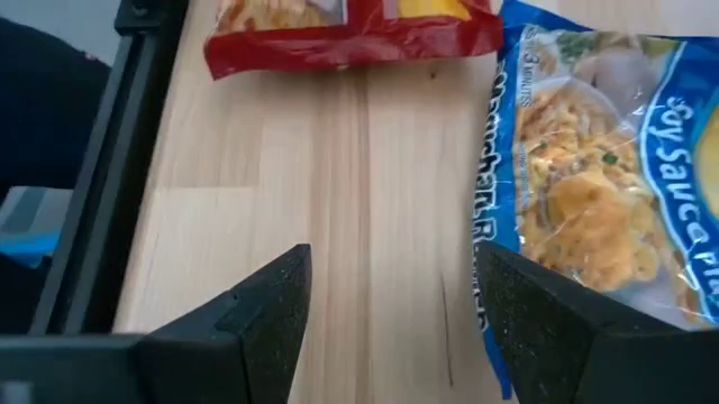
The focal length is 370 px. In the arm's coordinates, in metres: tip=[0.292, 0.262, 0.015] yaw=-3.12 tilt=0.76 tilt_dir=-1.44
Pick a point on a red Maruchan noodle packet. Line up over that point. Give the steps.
Red Maruchan noodle packet: pixel (273, 34)
Where the gripper would land: (394, 273)
Offset right in the picture ≈ -0.045 m
Offset up in the picture ≈ 0.093 m
Picture right, in the arm's axes = (cos(yaw), sin(yaw)) = (cos(-3.12), sin(-3.12)) = (-1.000, -0.022)
Picture up, in the arm's axes = (-sin(yaw), cos(yaw)) = (0.022, -1.000)
Move = offset right · picture right + offset up · picture up = -0.045 · (-1.000, -0.022) + 0.093 · (0.022, -1.000) = (0.047, -0.092) m
Target = tip + move = (0.292, 0.262) + (0.047, -0.092) = (0.339, 0.170) m
Distance to move = √(0.047² + (-0.092)²) = 0.103 m
Already lined up (within 0.02 m)? 0.103 ≥ 0.02, so no
